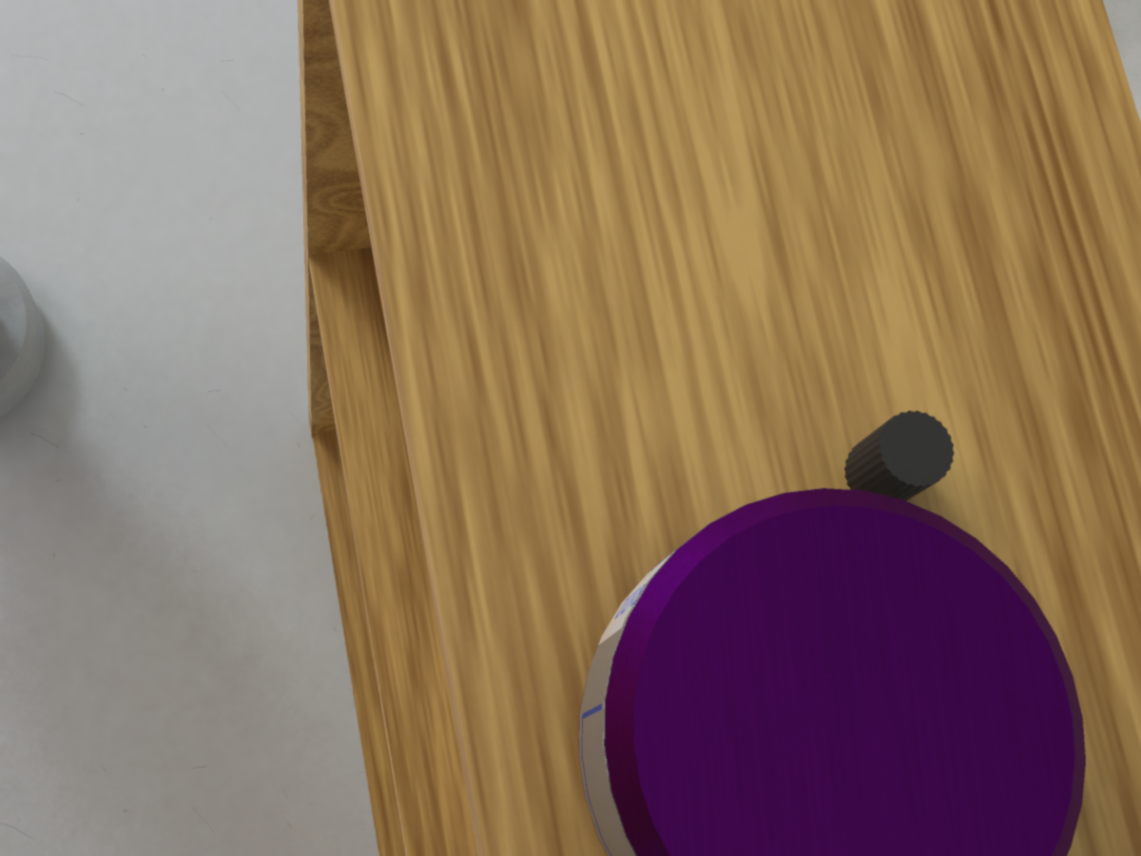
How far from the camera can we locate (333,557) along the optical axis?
785 millimetres

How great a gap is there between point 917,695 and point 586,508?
0.073 m

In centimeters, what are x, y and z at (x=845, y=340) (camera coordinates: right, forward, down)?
(5.7, 31.1, -1.8)

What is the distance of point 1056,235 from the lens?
1.067ft

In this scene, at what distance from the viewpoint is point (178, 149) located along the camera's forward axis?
2.765 ft

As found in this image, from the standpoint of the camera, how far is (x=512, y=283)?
11.91 inches

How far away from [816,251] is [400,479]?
261mm

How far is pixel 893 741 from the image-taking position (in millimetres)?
254

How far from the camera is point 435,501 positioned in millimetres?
288

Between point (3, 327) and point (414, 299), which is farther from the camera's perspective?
point (3, 327)

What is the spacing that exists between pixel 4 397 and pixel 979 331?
0.584 meters

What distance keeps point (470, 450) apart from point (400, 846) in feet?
1.662

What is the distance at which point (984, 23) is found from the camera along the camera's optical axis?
1.106 feet

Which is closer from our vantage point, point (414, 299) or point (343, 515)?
point (414, 299)

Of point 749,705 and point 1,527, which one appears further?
point 1,527

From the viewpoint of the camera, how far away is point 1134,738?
298 millimetres

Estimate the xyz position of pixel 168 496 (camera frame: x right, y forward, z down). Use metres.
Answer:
(-0.210, 0.791, 0.036)
